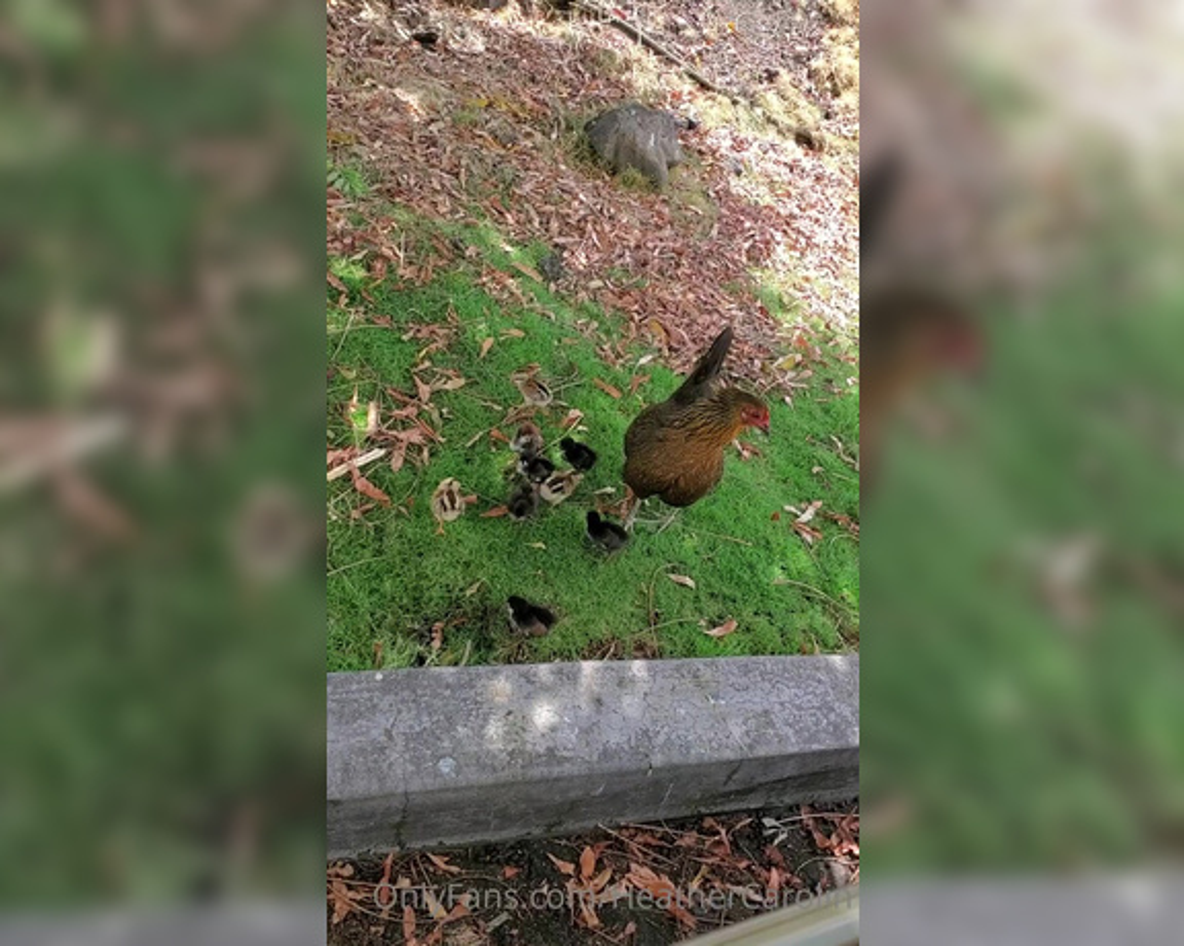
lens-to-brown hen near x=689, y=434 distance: 1.76 m
